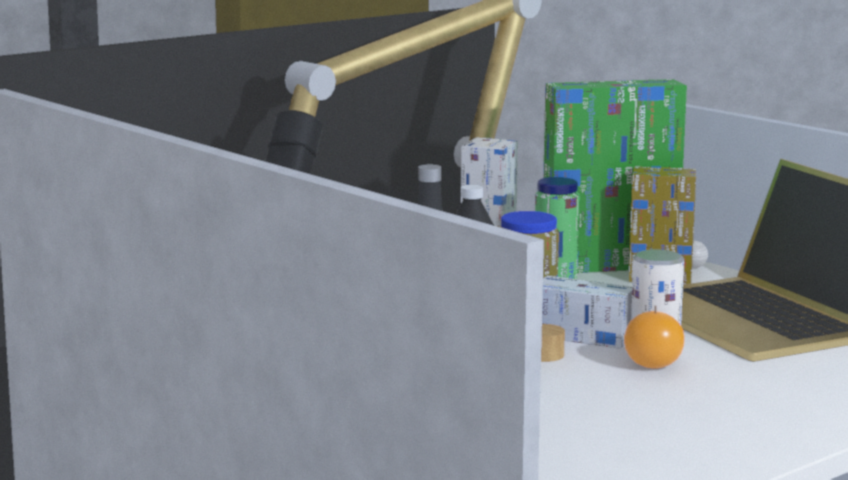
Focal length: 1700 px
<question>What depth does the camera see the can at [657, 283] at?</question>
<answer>Estimated at 2.2 m.</answer>
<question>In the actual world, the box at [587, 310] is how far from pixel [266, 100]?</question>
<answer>roughly 0.7 m</answer>
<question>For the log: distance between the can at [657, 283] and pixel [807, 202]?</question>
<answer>0.4 m</answer>
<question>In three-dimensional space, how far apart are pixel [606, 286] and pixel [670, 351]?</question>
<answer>About 0.2 m, straight-line.</answer>
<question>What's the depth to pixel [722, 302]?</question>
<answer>It's about 2.4 m away.</answer>
